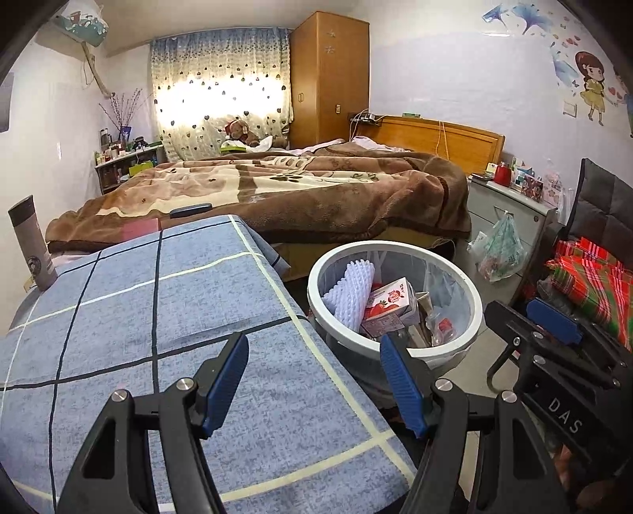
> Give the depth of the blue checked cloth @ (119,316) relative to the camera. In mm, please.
Roughly 240 mm.
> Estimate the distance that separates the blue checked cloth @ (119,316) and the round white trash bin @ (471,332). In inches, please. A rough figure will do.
Best guess: 17 in.
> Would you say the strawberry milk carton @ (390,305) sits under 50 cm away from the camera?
yes
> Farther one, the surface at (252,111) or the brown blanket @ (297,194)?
The surface at (252,111).
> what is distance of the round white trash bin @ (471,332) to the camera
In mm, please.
About 221 mm from the camera.
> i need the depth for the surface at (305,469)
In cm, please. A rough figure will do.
Approximately 13 cm.
